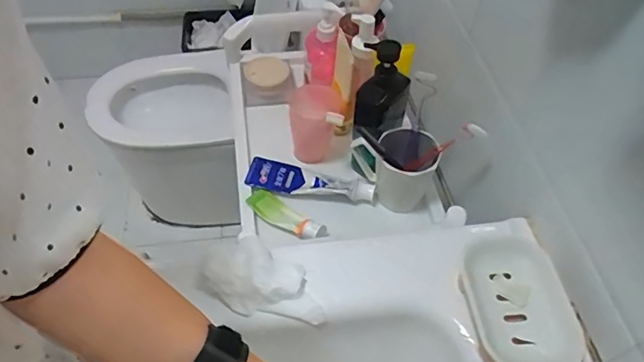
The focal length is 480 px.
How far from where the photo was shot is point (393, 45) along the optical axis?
0.62 metres

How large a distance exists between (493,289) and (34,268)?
0.42 metres

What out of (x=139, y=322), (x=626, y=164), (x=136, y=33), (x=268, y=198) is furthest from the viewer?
(x=136, y=33)

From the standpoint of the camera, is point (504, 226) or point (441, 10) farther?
point (441, 10)

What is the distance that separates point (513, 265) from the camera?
52.4 cm

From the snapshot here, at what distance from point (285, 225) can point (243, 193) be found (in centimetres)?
8.4

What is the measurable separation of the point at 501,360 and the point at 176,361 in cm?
29.2

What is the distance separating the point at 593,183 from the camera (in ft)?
1.92

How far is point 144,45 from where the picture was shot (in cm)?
164.5

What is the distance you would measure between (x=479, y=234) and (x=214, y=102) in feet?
3.06

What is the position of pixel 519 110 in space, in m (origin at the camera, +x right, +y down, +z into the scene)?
(0.253, -0.091, 0.626)

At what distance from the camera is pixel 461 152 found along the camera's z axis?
2.474 ft

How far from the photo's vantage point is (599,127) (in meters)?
0.55

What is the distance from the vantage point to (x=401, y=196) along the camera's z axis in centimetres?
71.7

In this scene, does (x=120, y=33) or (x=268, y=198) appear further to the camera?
(x=120, y=33)

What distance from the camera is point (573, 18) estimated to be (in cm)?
50.1

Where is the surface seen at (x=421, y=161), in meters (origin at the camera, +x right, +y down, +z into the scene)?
(0.141, -0.028, 0.695)

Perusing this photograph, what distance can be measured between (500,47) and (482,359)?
0.39 metres

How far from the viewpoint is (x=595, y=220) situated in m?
0.60

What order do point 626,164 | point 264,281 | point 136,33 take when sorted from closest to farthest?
point 264,281
point 626,164
point 136,33

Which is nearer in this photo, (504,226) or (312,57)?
(504,226)

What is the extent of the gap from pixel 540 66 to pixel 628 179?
16.0cm

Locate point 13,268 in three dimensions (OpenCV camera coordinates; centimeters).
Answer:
(-17.9, 5.1, 27.5)
